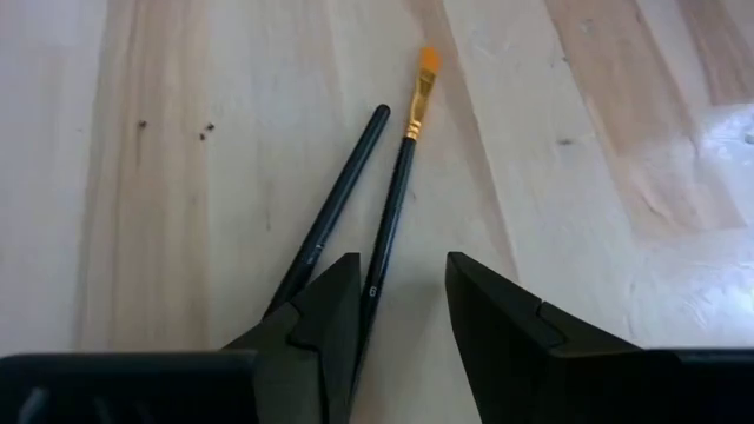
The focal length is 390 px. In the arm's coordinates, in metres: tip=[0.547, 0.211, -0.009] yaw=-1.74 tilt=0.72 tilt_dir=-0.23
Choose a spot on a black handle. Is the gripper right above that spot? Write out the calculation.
Black handle: pixel (309, 262)
Where the gripper would land: (410, 278)
Gap right in the image ≈ -0.029 m
Gap up in the image ≈ 0.003 m
Image right, in the arm's axes = (cos(yaw), sin(yaw)) = (cos(-1.74), sin(-1.74)) = (-0.168, -0.986)
Image up, in the arm's axes = (-sin(yaw), cos(yaw)) = (0.986, -0.168)
Move = gap right × image right + gap up × image up = -0.029 × (-0.168, -0.986) + 0.003 × (0.986, -0.168) = (0.008, 0.028) m
Goal = tip + move = (0.547, 0.211) + (0.008, 0.028) = (0.555, 0.239) m
Distance to move = √(0.008² + 0.028²) = 0.029 m
Lined up (within 0.02 m)? 0.029 ≥ 0.02, so no
